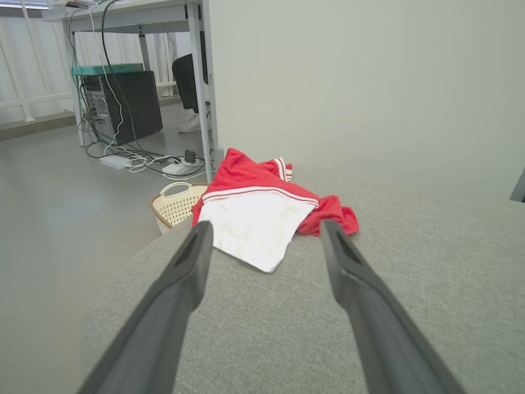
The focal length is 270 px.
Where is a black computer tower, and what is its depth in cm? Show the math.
Pixel: (135, 82)
Endpoints: (116, 73), (129, 142)
Size in pixels = √((129 − 116)² + (142 − 73)²) = 70 px
Physical size ≈ 41.0 cm
Depth = focal length × physical size ÷ size in pixels = 270 × 41.0 ÷ 70 = 158.1 cm
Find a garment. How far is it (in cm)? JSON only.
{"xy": [257, 207], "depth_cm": 33.2}
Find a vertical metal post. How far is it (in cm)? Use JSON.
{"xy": [197, 26], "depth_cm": 90.1}
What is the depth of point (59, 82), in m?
2.005
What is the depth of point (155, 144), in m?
1.769
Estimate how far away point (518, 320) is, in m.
0.223
